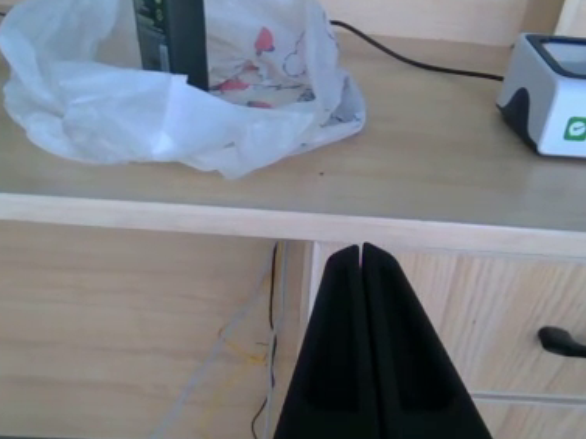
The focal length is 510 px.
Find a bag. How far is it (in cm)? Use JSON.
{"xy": [177, 86], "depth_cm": 24.6}
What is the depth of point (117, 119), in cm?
25.9
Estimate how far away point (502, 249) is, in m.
0.30
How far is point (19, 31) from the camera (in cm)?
34.1
